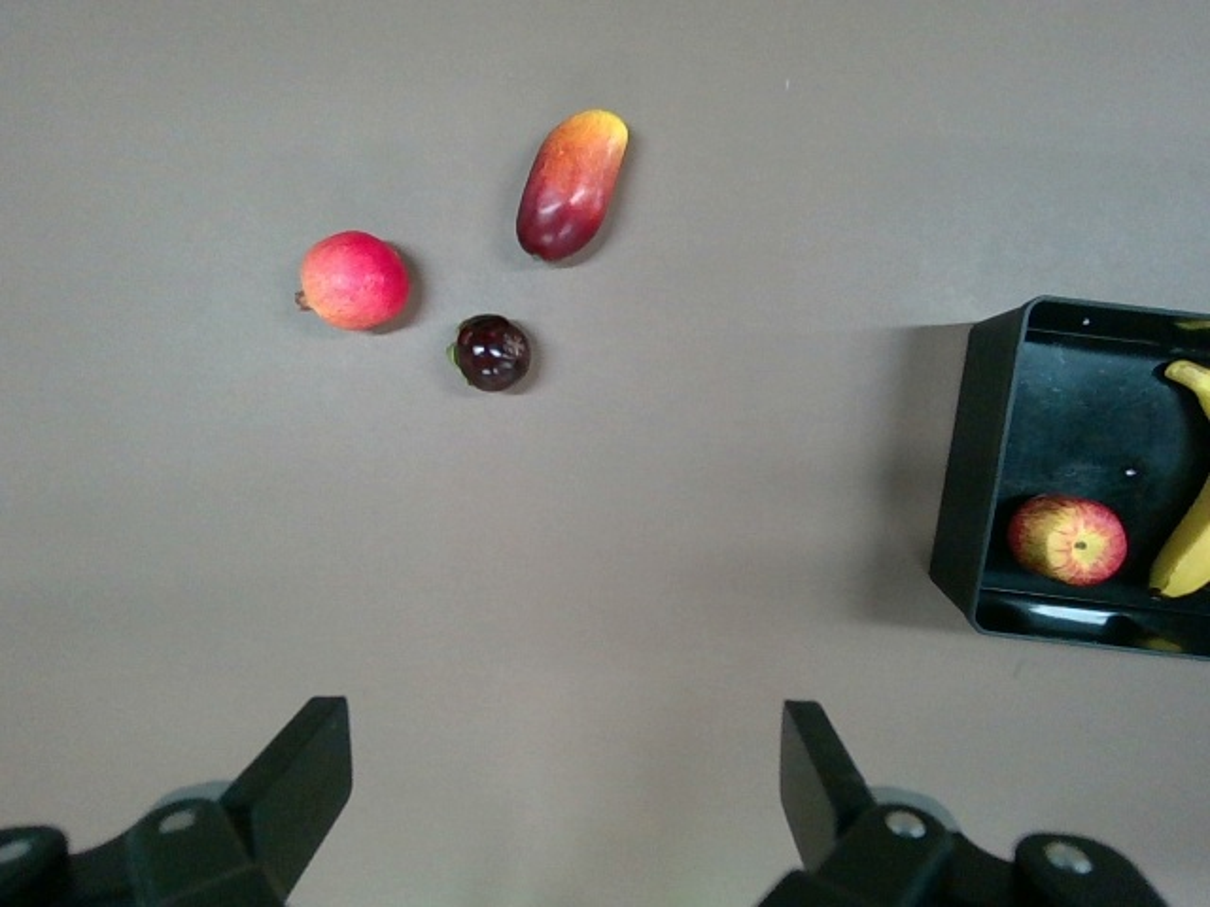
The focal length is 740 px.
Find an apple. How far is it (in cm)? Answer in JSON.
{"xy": [1067, 537], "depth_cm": 54.9}
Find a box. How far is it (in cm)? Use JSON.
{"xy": [982, 473], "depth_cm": 53.8}
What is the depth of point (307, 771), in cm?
12.9
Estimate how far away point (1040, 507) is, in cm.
57.1
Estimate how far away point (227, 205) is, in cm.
60.5
